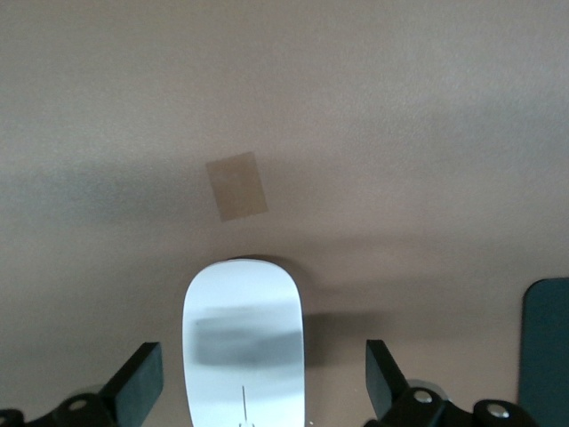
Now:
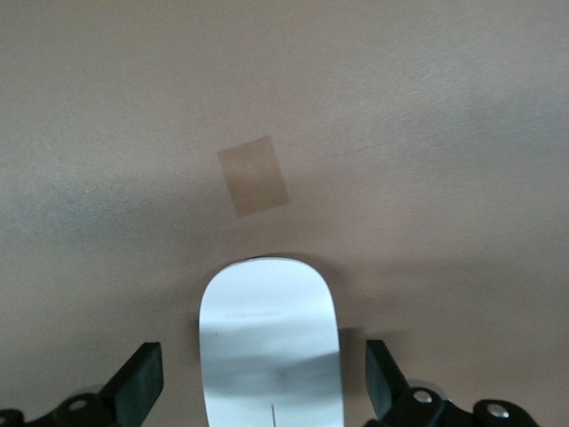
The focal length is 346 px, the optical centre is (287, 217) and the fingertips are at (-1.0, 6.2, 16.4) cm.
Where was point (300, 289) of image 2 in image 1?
[272, 288]
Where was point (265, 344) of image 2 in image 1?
[239, 334]
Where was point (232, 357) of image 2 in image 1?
[210, 342]
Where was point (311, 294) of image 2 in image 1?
[282, 292]
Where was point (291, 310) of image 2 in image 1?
[263, 305]
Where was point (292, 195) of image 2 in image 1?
[270, 204]
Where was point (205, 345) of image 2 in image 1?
[187, 332]
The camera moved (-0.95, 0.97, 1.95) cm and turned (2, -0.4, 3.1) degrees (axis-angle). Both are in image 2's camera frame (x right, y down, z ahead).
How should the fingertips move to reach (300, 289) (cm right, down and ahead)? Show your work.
In image 1: (272, 288)
Lens distortion: small
With the camera's turn undone = (272, 288) rotated by (-2, 0.4, -3.1) degrees = (279, 301)
Disparity in x = 279 − 300 = -21 px
Pixels from centre = 279 − 287 = -8 px
Depth = (focal length × move right − pixels from centre × move ahead) ÷ disparity = (346 × (-0.95) − (-8) × 1.95) ÷ (-21) = (-328.7 − (-15.6)) ÷ (-21) = -313.1 ÷ (-21) = 14.9 cm
Right of the camera = (x − centre x) × depth ÷ focal length = (300 − 287) × 14.9 ÷ 346 = 0.6 cm
Down from the camera = (y − centre y) × depth ÷ focal length = (289 − 217) × 14.9 ÷ 346 = 3.1 cm
From the fingertips = (right, down, depth) − fingertips = (0.6, 3.1, 14.9) − (-1.0, 6.2, 16.4) = (1.6, -3.1, -1.5) cm
If I closed now, would that point be between the fingertips? no
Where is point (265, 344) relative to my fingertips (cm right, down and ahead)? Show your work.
In image 1: (239, 334)
Lens distortion: small
With the camera's turn undone = (239, 334) rotated by (-2, 0.4, -3.1) degrees = (248, 350)
Disparity in x = 248 − 265 = -17 px
Pixels from centre = 248 − 287 = -39 px
Depth = (focal length × move right − pixels from centre × move ahead) ÷ disparity = (346 × (-0.95) − (-39) × 1.95) ÷ (-17) = (-328.7 − (-76.05)) ÷ (-17) = -252.65 ÷ (-17) = 14.9 cm
Right of the camera = (x − centre x) × depth ÷ focal length = (265 − 287) × 14.9 ÷ 346 = -0.9 cm
Down from the camera = (y − centre y) × depth ÷ focal length = (344 − 217) × 14.9 ÷ 346 = 5.5 cm
From the fingertips = (right, down, depth) − fingertips = (-0.9, 5.5, 14.9) − (-1.0, 6.2, 16.4) = (0.1, -0.7, -1.5) cm
If I closed now, would that point be between the fingertips? yes
